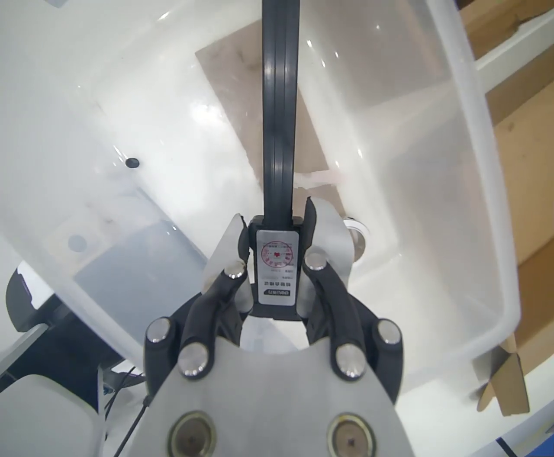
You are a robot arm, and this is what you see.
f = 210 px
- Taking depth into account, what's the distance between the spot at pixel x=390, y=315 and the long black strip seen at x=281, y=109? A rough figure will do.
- Roughly 0.24 m.
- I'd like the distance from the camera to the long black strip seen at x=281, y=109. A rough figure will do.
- Roughly 0.10 m.
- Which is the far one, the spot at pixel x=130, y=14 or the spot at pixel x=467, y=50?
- The spot at pixel x=130, y=14.
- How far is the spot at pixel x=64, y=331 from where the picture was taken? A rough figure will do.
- Roughly 0.51 m.
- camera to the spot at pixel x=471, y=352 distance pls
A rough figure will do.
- Roughly 0.12 m.
